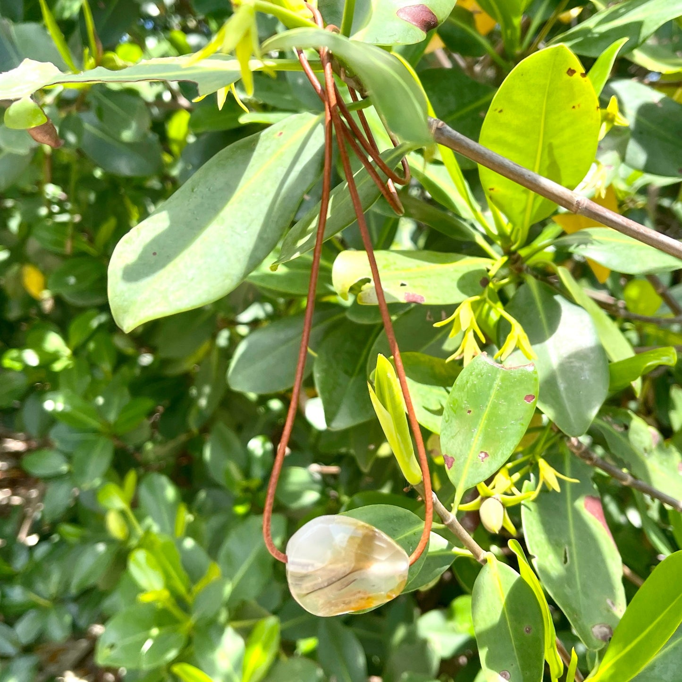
The span of the crystal pendant near <344, 566> from edge to edge is 3.0 cm.
Measured across, the dark green leaf near <576, 553> comes to 3.0 cm.
Edge to edge, the thin twig near <455, 526> spans 0.3 cm.
